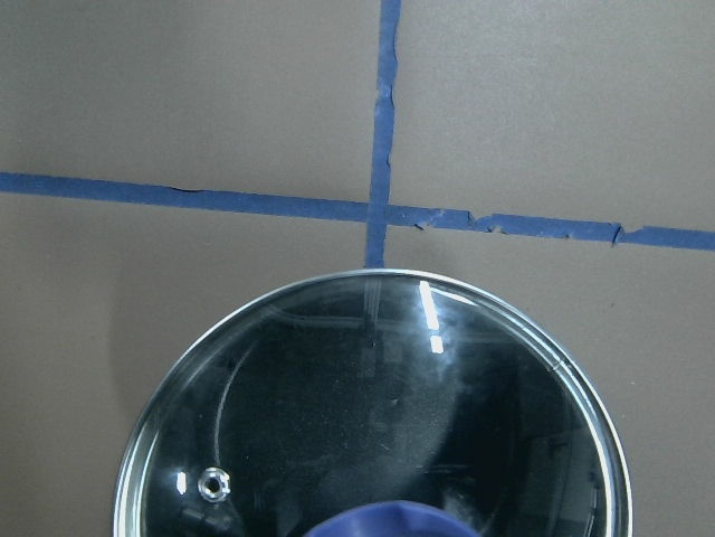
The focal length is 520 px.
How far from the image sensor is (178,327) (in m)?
0.258

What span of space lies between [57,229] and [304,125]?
0.132m

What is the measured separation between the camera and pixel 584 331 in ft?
0.868

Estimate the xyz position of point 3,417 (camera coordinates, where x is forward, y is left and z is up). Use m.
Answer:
(0.256, 0.175, -0.073)

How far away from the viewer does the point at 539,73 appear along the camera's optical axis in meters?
0.260

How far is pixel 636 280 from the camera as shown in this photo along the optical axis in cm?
26.5

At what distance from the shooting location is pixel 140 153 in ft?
0.837

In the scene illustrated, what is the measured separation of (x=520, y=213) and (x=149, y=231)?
185 mm

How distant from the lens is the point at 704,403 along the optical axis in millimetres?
268

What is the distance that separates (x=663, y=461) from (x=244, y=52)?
0.977 feet

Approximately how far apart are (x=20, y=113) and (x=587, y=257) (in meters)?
0.290

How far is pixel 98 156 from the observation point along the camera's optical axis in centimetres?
25.5

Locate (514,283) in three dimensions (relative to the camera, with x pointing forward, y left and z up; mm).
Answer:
(263, -80, -7)

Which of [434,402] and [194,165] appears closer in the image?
[434,402]

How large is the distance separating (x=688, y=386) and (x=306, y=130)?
236 millimetres

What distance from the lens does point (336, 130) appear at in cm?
25.8

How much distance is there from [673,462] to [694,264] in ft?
0.338

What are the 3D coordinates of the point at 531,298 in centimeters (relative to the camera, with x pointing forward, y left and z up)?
(26.3, -8.8, -1.4)

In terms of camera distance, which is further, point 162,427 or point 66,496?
point 66,496

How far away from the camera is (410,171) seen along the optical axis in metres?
0.260

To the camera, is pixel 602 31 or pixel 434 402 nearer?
pixel 434 402
